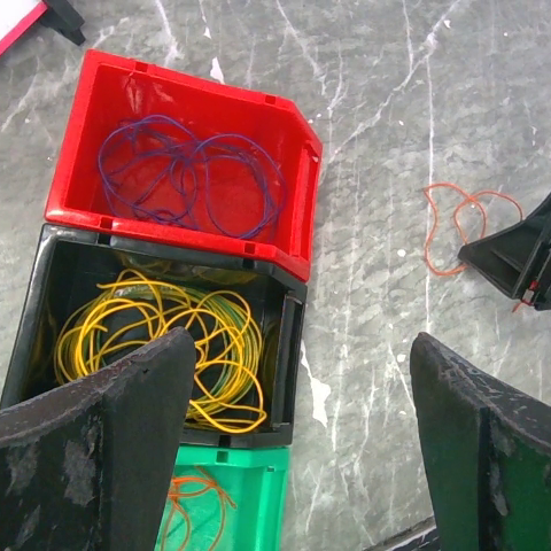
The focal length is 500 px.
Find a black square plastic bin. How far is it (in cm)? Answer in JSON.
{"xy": [84, 257], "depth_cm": 31.4}
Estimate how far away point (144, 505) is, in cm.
10.7
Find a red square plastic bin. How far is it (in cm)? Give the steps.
Location: (127, 91)
Edges: (65, 134), (316, 193)
Apparent size = sqrt((316 - 65)^2 + (193 - 134)^2) = 258 px
True size ≈ 18.3 cm
Depth = focal length * true size / apparent size = 500 * 18.3 / 258 = 35.5 cm
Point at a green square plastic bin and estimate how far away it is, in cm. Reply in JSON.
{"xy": [246, 465], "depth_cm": 30.3}
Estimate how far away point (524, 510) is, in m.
0.067
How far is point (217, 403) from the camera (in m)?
0.354
